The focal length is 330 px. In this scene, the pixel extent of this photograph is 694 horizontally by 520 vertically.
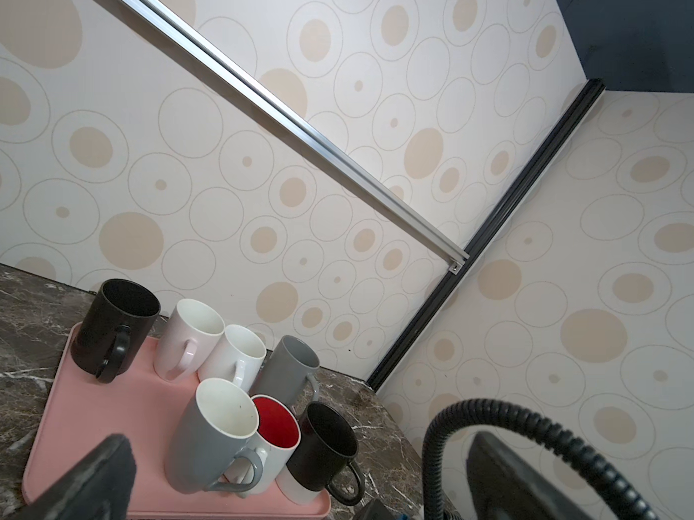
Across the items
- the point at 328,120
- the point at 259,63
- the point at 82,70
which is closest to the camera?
the point at 82,70

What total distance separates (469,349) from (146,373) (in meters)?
0.760

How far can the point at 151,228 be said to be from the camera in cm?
56.6

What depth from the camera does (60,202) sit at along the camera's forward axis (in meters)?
0.477

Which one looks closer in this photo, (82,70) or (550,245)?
(82,70)

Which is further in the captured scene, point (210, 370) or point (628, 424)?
point (628, 424)

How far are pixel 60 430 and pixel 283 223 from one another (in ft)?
1.589

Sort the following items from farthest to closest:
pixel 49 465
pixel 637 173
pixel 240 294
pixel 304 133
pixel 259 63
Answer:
pixel 637 173
pixel 240 294
pixel 304 133
pixel 259 63
pixel 49 465

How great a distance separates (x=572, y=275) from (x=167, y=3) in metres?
0.924

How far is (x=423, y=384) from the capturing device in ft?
3.146

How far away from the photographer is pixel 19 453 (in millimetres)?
274

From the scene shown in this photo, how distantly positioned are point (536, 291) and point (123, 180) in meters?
0.907

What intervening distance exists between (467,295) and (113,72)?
3.010 ft

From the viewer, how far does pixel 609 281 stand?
78.3 centimetres

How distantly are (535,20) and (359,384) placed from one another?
88.9 cm

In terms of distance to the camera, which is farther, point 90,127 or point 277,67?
point 277,67

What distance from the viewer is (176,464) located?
342 mm

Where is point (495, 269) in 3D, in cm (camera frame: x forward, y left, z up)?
(95.1, -38.1, -2.4)

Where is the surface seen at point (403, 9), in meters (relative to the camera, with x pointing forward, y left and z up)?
(0.626, -0.096, 0.421)

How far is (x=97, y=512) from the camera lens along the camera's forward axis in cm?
7.1

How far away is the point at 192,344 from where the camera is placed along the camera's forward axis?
43.4 centimetres

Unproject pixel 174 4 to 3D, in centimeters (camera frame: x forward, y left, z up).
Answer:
(45.4, 25.1, 34.7)

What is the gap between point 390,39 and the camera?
0.637m
